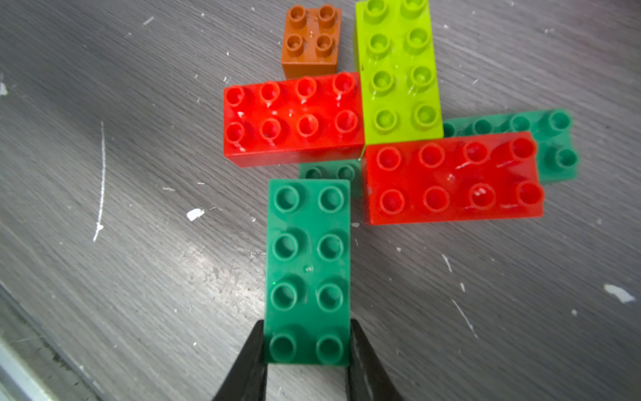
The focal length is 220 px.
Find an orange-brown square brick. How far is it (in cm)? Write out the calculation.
Position in the image: (310, 38)
Edges: (282, 39), (339, 43)
Span in the image = √((339 − 282)² + (43 − 39)²) = 57 px
Physical span ≈ 3.0 cm
Distance = focal length × physical span / span in the image = 220 × 3.0 / 57 = 11.6 cm
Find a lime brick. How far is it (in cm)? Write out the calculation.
Position in the image: (398, 69)
Edges: (360, 73), (435, 65)
Span in the image = √((435 − 360)² + (73 − 65)²) = 75 px
Physical span ≈ 2.9 cm
Distance = focal length × physical span / span in the image = 220 × 2.9 / 75 = 8.5 cm
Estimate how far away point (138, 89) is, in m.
0.16
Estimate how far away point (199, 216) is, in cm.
14.2
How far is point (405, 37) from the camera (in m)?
0.09
